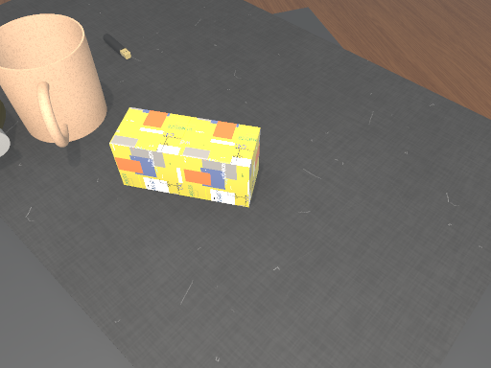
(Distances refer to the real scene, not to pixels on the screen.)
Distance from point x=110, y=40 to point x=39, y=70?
Roughly 18 centimetres
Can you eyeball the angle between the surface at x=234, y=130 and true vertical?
Roughly 90 degrees
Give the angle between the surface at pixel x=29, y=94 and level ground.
Roughly 89 degrees
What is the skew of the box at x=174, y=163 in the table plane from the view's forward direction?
Roughly 78 degrees
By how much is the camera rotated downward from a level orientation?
Roughly 52 degrees
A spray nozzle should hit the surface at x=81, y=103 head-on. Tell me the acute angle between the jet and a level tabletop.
Roughly 2 degrees
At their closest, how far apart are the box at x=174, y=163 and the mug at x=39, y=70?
Roughly 5 centimetres
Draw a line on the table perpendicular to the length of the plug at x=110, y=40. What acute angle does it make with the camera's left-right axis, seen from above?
Roughly 42 degrees
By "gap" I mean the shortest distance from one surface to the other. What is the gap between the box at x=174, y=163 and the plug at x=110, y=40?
Roughly 15 centimetres
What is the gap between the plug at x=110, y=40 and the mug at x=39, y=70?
Roughly 6 centimetres
